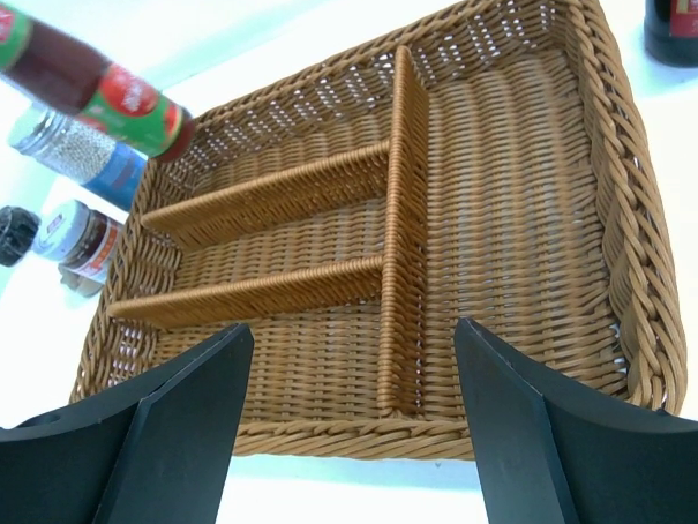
> I need to line up with the brown wicker divided tray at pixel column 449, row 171. How far sideways? In centimetres, please. Tell me briefly.
Around 6.4 cm to the right.
> I need to line up with the tall dark bottle at pixel column 690, row 25. How far sideways? In centimetres, please. Tell me briefly.
Around 18.7 cm to the right.
> how far do I still have to push forward to be even with the brown wicker divided tray
In centimetres, please. Tell me briefly.
Around 17.8 cm to go.
